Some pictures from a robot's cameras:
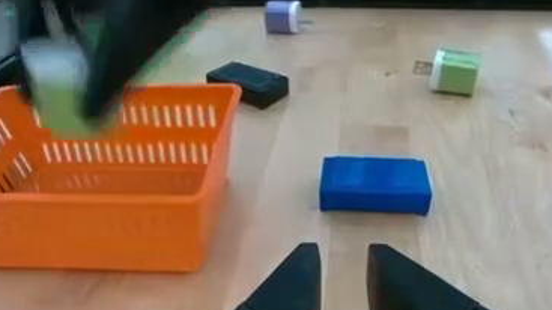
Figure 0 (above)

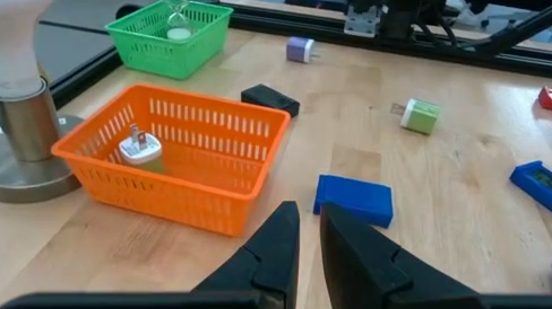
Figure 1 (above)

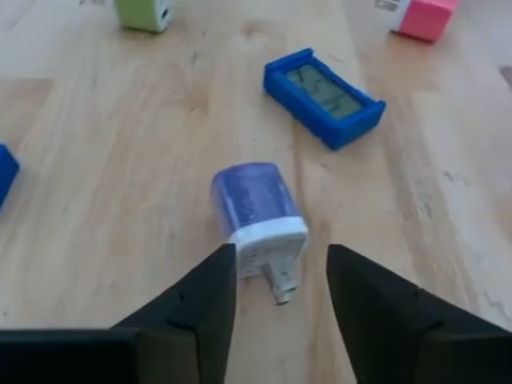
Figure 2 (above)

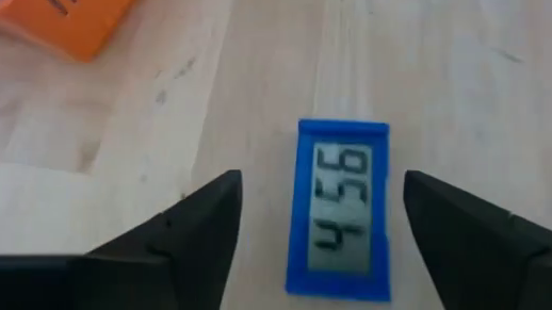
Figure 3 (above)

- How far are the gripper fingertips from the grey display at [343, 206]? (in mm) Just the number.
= 10
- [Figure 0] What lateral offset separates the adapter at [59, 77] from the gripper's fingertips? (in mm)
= left by 102
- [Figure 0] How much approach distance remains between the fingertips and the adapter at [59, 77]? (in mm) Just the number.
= 94
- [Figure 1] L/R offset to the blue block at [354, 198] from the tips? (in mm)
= right by 54
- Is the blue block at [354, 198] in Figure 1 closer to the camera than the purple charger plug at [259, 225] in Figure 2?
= no
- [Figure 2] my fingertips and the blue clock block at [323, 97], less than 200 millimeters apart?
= yes
